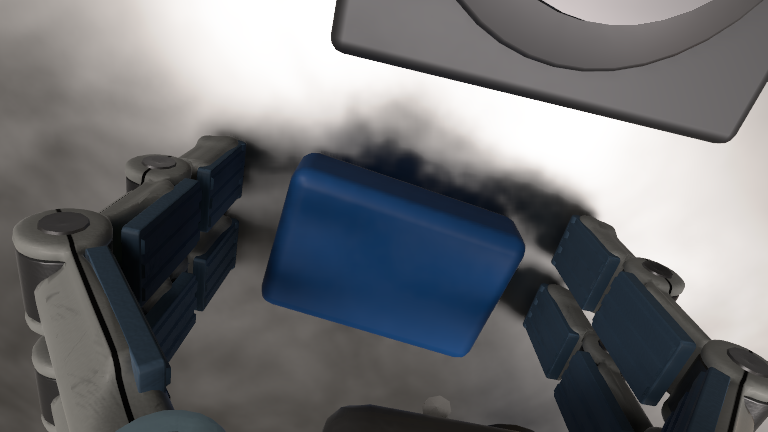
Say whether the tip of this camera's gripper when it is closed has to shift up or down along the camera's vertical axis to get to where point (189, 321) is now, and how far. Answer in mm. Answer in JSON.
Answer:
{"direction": "down", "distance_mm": 18}

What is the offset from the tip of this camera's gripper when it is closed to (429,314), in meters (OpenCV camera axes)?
(0.010, 0.020, -0.006)

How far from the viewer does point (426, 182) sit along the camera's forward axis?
147mm

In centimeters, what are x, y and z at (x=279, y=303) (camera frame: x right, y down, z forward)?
(-3.4, 2.8, 14.4)

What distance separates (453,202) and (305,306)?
0.058 meters

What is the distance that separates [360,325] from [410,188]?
0.048 m

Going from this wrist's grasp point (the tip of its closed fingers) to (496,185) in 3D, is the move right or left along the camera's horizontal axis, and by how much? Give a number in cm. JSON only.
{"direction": "right", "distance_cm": 3.3}

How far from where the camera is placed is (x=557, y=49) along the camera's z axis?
11.5cm

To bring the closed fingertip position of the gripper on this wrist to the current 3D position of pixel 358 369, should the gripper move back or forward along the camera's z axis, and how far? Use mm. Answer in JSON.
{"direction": "forward", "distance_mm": 35}

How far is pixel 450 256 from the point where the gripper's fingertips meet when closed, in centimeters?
2.2

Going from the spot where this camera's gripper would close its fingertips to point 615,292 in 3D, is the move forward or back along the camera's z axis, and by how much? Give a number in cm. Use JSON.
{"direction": "back", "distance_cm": 3.2}

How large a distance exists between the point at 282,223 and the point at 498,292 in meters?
0.069

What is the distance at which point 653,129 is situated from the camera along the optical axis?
0.452 ft

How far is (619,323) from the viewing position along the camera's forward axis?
11.3cm

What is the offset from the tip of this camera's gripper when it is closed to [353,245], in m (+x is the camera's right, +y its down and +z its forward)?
(-0.013, -0.003, -0.016)

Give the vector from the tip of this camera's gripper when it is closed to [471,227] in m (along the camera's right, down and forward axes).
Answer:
(0.021, -0.008, -0.018)

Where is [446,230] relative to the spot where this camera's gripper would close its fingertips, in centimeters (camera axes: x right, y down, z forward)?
(1.4, -0.7, -1.9)

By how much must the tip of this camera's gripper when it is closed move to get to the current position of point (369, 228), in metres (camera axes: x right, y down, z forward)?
(-0.008, -0.008, -0.019)

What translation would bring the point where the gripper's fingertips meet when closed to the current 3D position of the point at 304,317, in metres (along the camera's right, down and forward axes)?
(-0.035, 0.028, 0.024)

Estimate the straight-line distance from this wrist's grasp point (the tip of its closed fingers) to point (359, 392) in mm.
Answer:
77
